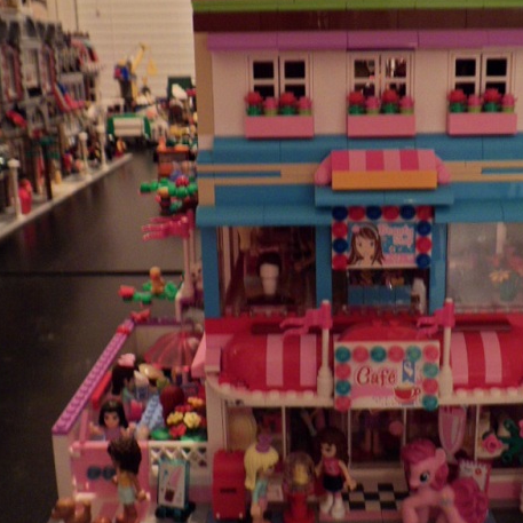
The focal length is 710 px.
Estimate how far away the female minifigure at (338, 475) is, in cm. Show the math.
Edge pixels: (329, 429), (338, 521)
Real size ≈ 4.7 cm
Size in pixels = √((338 − 329)² + (521 − 429)²) = 92 px
Distance from the camera = focal length × real size / size in pixels = 710 × 4.7 / 92 = 36.3 cm
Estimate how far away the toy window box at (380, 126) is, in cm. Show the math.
Edge pixels: (346, 126), (415, 125)
Real size ≈ 3.3 cm
Size in pixels = √((415 − 346)² + (126 − 125)²) = 69 px
Distance from the camera = focal length × real size / size in pixels = 710 × 3.3 / 69 = 34.0 cm
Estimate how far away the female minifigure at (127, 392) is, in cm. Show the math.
Edge pixels: (121, 355), (130, 422)
Real size ≈ 4.2 cm
Size in pixels = √((130 − 121)² + (422 − 355)²) = 68 px
Distance from the camera = focal length × real size / size in pixels = 710 × 4.2 / 68 = 43.9 cm
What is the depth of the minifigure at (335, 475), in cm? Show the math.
Edge pixels: (330, 430), (339, 520)
Real size ≈ 4.6 cm
Size in pixels = √((339 − 330)² + (520 − 430)²) = 90 px
Distance from the camera = focal length × real size / size in pixels = 710 × 4.6 / 90 = 36.3 cm
